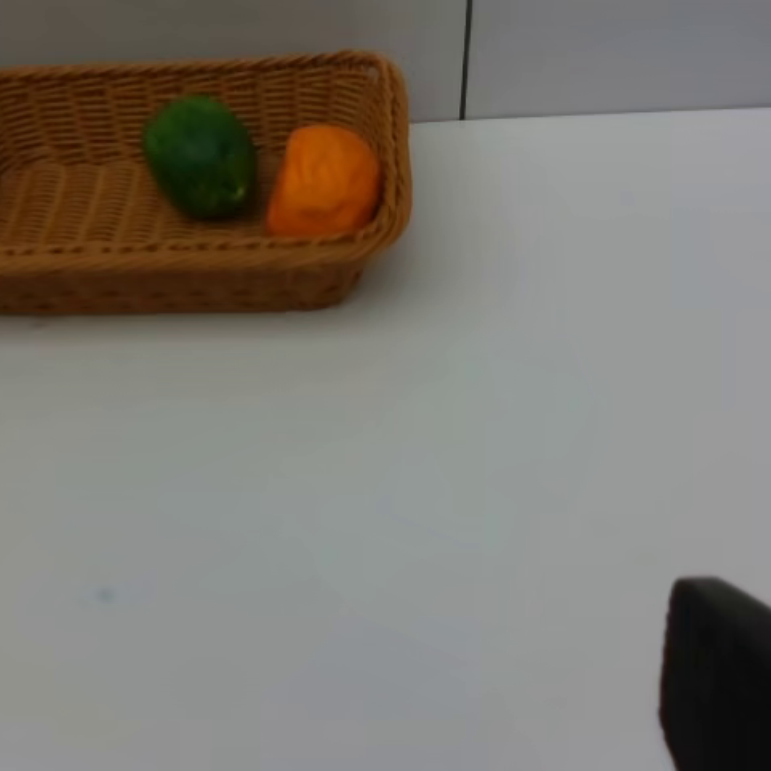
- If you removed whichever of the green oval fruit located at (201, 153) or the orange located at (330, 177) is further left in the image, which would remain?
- the orange
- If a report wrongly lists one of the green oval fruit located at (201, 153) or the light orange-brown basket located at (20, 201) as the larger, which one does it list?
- the green oval fruit
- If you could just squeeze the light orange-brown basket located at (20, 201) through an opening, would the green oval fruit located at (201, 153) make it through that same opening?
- yes
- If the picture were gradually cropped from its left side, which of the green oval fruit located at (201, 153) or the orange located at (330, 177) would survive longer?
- the orange
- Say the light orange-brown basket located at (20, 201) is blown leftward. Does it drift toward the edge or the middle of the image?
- the edge
